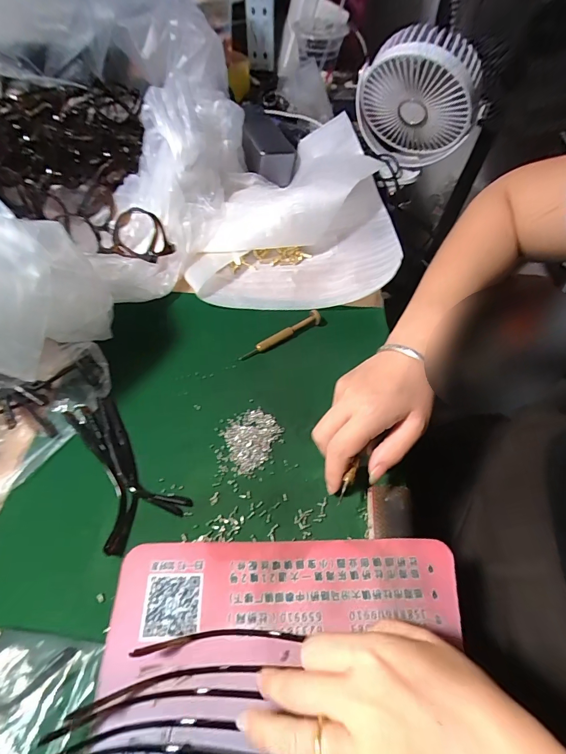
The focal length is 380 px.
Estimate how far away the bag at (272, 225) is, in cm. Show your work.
Edges: (185, 280), (380, 165)
Physical size across the line of sight ≈ 26.6 cm
Size in the image = √((380 - 185)² + (280 - 165)²) = 226 px
Distance = focal length · physical size / size in the image = 380 · 26.6 / 226 = 44.7 cm
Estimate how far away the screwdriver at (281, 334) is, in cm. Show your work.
Edges: (240, 361), (320, 314)
Physical size across the line of sight ≈ 9.3 cm
Size in the image = √((320 - 240)² + (361 - 314)²) = 93 px
Distance = focal length · physical size / size in the image = 380 · 9.3 / 93 = 38.0 cm
